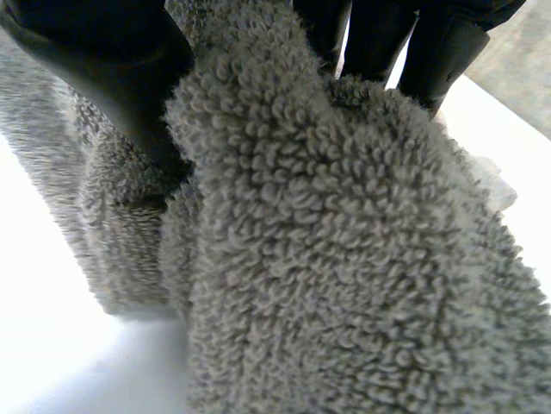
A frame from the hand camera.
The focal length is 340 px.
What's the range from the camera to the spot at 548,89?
20.5 inches
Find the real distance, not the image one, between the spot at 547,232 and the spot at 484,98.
13.1 inches
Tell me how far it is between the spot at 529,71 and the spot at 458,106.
7.0 inches
